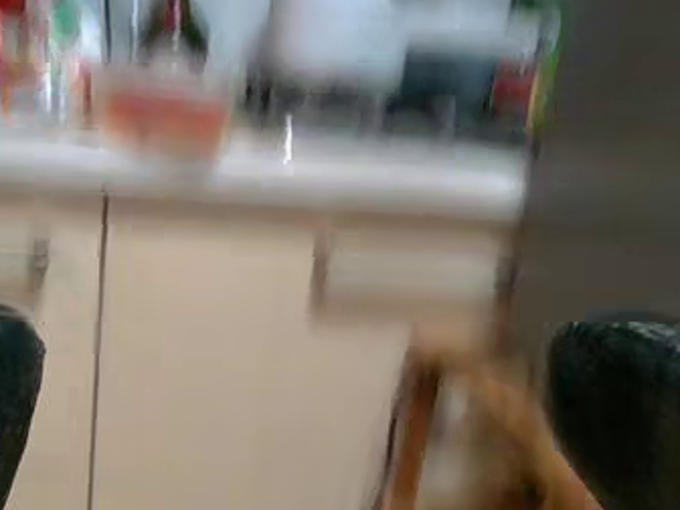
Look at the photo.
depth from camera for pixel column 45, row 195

25.7 inches

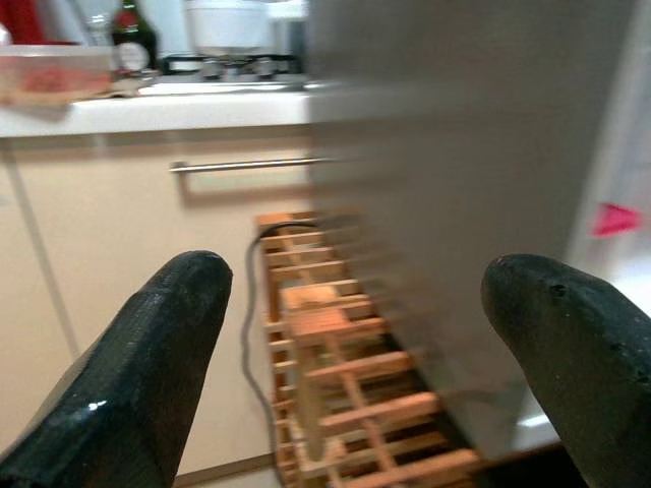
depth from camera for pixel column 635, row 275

13.0 inches

